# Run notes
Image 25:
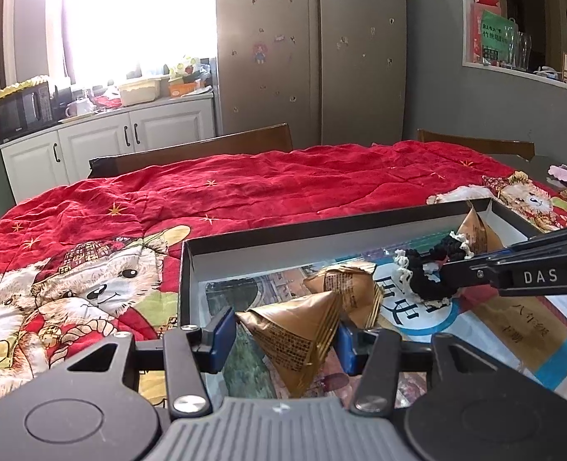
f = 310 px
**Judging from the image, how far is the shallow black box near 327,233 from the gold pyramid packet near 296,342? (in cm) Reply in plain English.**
Around 13.3 centimeters.

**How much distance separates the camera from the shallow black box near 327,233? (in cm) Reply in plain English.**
I'd say 25.4 centimeters.

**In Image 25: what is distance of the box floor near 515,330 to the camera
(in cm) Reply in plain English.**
Roughly 17.5 centimeters.

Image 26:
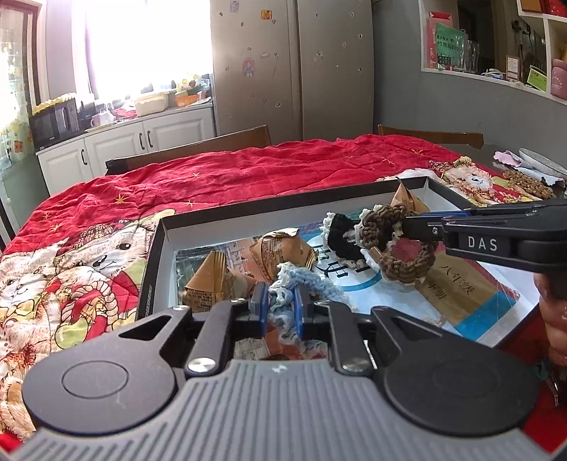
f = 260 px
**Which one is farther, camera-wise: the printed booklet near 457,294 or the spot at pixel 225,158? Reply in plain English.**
My answer is the spot at pixel 225,158.

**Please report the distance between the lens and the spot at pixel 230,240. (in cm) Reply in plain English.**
The camera is 25.4 centimeters from the spot at pixel 230,240.

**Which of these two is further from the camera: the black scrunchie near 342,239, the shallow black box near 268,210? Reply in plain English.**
The shallow black box is deeper.

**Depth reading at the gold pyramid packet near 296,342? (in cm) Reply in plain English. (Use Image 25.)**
Its depth is about 13.3 centimeters.

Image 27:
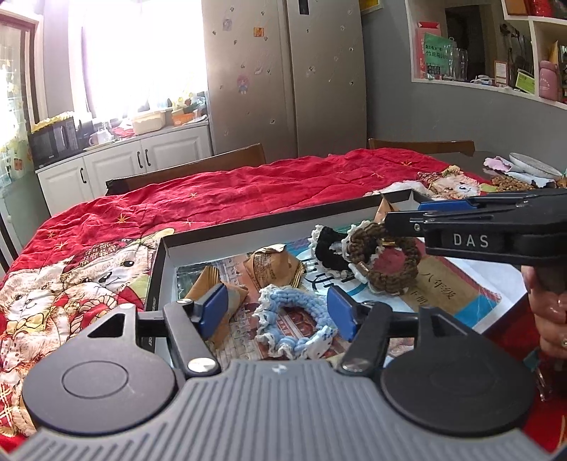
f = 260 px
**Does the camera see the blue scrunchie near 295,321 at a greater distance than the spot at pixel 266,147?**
No

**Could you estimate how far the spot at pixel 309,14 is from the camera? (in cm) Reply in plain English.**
Around 109.6 centimeters.

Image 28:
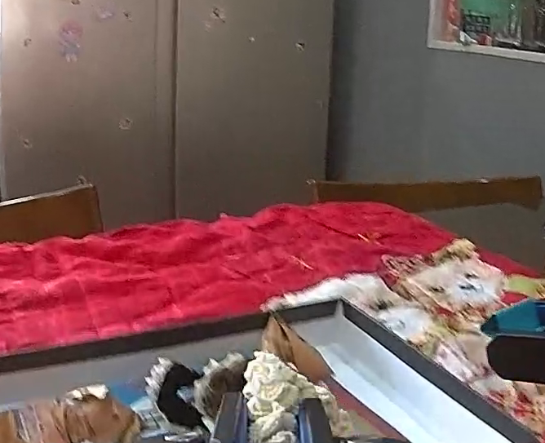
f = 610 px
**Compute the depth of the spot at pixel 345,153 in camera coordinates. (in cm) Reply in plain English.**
Somewhere near 180.3 centimeters.

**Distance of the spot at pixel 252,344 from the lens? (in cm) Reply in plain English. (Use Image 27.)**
Estimated at 17.8 centimeters.

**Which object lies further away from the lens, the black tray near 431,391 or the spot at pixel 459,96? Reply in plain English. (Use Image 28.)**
That's the spot at pixel 459,96.

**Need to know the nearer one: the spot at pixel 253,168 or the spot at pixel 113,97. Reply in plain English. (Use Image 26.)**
The spot at pixel 253,168, it seems.

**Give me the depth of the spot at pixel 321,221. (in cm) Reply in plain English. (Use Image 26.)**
It's about 27.5 centimeters away.

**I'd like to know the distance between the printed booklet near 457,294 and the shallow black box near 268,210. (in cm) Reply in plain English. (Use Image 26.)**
Roughly 19.2 centimeters in a straight line.

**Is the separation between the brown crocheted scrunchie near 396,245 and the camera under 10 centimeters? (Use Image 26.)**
No

